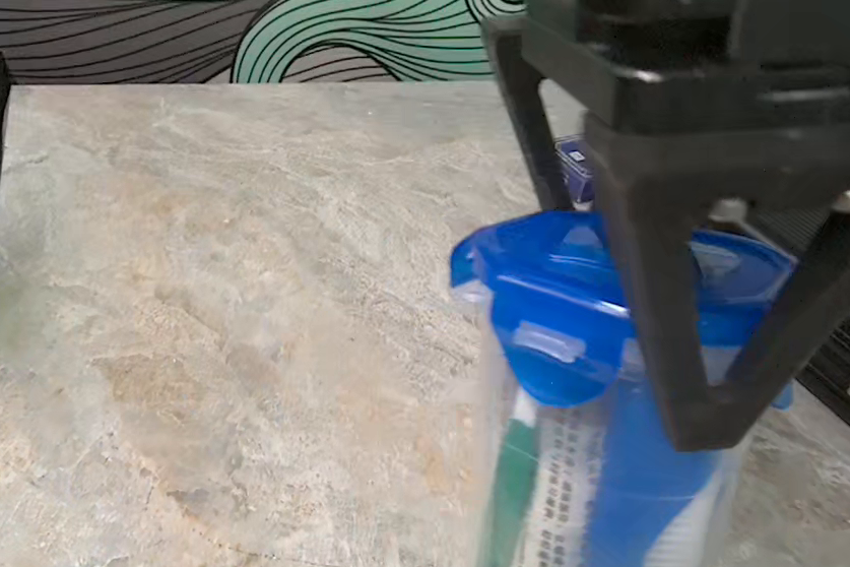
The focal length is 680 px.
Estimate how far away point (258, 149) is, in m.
0.548
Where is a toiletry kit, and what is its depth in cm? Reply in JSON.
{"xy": [552, 553], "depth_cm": 18.0}
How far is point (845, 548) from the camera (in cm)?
35.3
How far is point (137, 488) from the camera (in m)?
0.321
